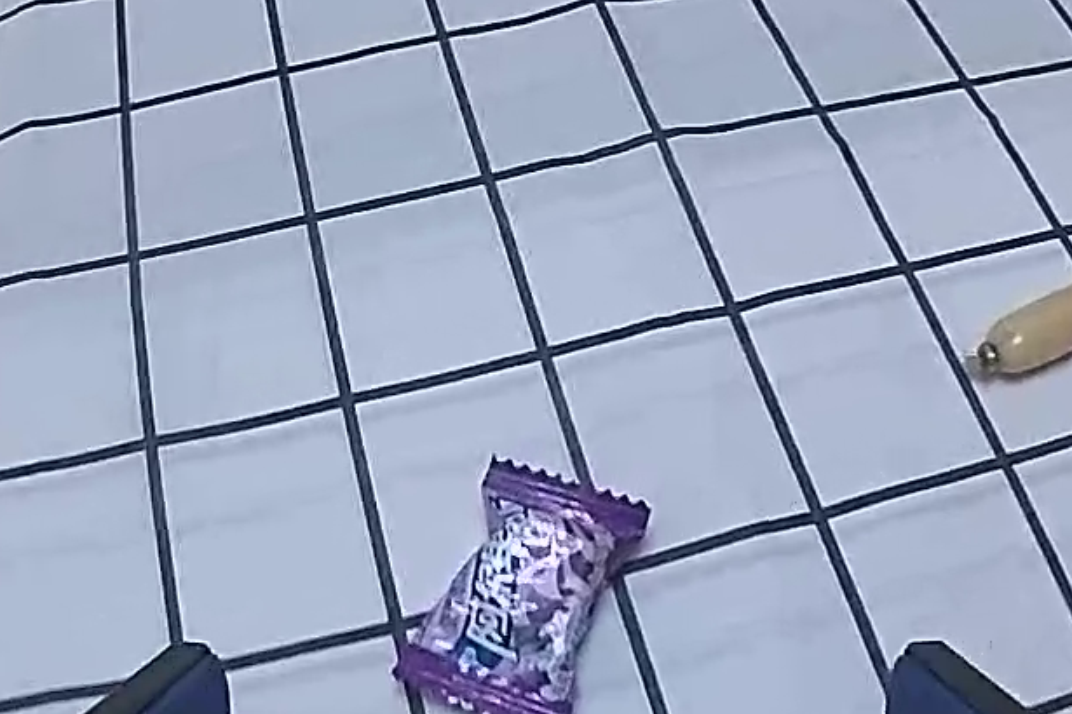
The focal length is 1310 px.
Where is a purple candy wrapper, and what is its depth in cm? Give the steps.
Location: (501, 641)
Edges: (472, 713), (564, 482)
Size in pixels = √((564 − 472)² + (713 − 482)²) = 249 px
True size ≈ 4.1 cm
Distance from the camera = focal length × true size ÷ size in pixels = 1310 × 4.1 ÷ 249 = 21.6 cm
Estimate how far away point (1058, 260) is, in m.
0.25
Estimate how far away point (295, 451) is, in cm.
22.9
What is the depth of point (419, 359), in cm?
24.0
